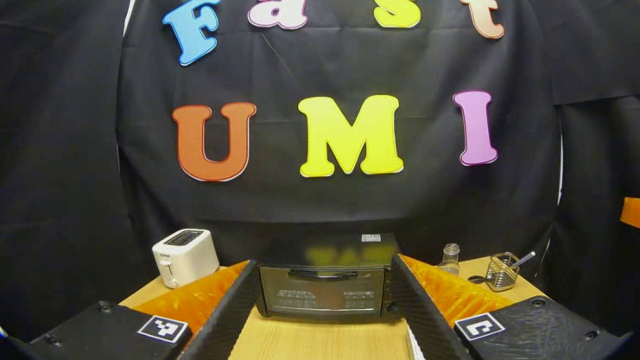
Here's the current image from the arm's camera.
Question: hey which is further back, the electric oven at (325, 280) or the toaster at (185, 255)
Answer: toaster

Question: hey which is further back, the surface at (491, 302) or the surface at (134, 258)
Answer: surface at (134, 258)

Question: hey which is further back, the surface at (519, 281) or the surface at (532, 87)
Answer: surface at (532, 87)

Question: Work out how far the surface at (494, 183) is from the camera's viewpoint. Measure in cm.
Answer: 84.1

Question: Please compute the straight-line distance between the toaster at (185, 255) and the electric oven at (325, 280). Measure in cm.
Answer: 38.2

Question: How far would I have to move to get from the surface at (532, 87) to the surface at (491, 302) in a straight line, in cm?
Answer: 111.8

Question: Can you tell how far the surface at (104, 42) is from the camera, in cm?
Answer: 64.5

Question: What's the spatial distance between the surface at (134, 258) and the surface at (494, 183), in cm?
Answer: 133.8

